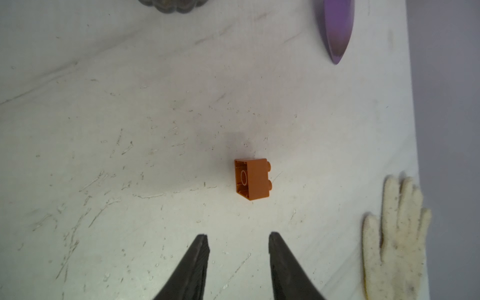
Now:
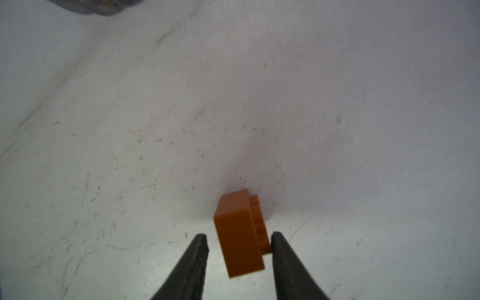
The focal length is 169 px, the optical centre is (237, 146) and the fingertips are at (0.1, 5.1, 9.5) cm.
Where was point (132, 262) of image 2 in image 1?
[155, 209]
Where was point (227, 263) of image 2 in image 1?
[249, 192]
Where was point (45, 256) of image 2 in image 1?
[54, 210]
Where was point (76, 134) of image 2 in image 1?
[114, 94]
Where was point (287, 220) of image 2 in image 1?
[270, 173]
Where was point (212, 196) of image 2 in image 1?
[225, 155]
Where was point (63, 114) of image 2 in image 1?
[102, 75]
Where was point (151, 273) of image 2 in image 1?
[172, 218]
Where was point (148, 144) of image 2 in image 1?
[181, 112]
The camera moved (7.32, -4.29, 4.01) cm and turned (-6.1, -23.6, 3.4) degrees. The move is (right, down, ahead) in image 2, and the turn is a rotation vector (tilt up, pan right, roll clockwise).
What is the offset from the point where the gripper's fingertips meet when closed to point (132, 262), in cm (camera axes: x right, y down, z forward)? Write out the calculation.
Same point in image 1: (155, 209)
Lens distortion: small
Without the rotation = (155, 209) rotated by (6.1, 23.6, -3.4) degrees = (234, 186)
Shift in x = 234 - 132 = 102 px
Pixels from centre = 234 - 237 = -3 px
Depth = (focal length * move right - pixels from centre * move ahead) / shift = (169 * 7.32 - (-3) * 4.01) / 102 = (1237.08 - (-12.03)) / 102 = 1249.11 / 102 = 12.2 cm
Right of the camera ≈ -7.5 cm
Down from the camera ≈ 7.8 cm
Offset = (right, down, depth) - fingertips = (-7.5, 7.8, 12.2) - (0.1, 5.1, 9.5) = (-7.6, 2.7, 2.7) cm
Would the fingertips close on that exact spot? no
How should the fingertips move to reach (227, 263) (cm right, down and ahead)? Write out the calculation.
Same point in image 1: (249, 192)
Lens distortion: small
Without the rotation = (249, 192) rotated by (6.1, 23.6, -3.4) degrees = (327, 174)
Shift in x = 327 - 227 = 100 px
Pixels from centre = 327 - 237 = 90 px
Depth = (focal length * move right - pixels from centre * move ahead) / shift = (169 * 7.32 - 90 * 4.01) / 100 = (1237.08 - 360.9) / 100 = 876.18 / 100 = 8.8 cm
Right of the camera ≈ -0.5 cm
Down from the camera ≈ 5.7 cm
Offset = (right, down, depth) - fingertips = (-0.5, 5.7, 8.8) - (0.1, 5.1, 9.5) = (-0.6, 0.6, -0.7) cm
Would the fingertips close on that exact spot? yes
